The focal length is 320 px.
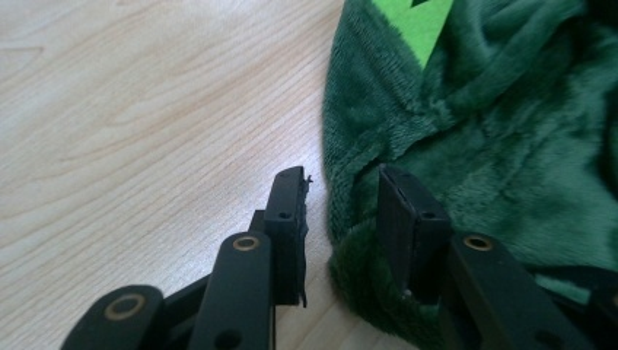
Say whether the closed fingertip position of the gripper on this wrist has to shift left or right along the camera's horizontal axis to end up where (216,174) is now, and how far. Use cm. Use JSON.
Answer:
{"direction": "left", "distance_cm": 4.6}

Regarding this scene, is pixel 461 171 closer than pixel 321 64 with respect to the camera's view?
Yes

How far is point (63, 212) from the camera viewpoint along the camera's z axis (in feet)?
0.383

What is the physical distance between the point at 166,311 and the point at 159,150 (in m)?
0.082

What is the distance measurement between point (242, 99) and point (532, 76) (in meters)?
0.120

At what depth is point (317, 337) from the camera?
0.110 m

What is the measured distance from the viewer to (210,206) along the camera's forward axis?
0.398 ft

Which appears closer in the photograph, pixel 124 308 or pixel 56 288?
pixel 124 308

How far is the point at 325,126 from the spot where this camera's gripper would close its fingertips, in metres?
0.029

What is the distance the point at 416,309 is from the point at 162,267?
87 millimetres

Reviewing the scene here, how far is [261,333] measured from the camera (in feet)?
0.159

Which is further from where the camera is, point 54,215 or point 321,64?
point 321,64

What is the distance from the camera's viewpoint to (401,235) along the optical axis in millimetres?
78

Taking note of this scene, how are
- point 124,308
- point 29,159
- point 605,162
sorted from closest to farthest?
point 124,308
point 605,162
point 29,159

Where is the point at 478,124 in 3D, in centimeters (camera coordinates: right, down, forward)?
(6.3, -1.9, 11.6)

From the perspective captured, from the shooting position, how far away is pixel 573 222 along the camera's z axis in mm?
108

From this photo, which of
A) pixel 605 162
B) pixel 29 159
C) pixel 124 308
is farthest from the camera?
pixel 29 159

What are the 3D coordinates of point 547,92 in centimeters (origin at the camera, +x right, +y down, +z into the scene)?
(9.6, -3.3, 12.7)

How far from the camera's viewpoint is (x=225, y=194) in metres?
0.123

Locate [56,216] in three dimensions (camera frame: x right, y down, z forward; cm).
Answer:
(-9.4, 1.5, 11.6)

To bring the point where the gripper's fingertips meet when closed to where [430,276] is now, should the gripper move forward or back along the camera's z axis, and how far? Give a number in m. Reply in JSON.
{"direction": "back", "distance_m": 0.038}

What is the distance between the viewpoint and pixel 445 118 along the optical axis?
0.110m

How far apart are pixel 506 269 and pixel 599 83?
0.110 meters

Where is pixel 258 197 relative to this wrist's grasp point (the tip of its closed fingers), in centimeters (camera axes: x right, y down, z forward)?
(-2.9, 0.1, 1.0)

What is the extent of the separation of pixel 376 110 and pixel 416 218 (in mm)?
54

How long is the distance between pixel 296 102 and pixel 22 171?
4.32 inches

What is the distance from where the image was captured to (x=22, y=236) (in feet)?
0.371
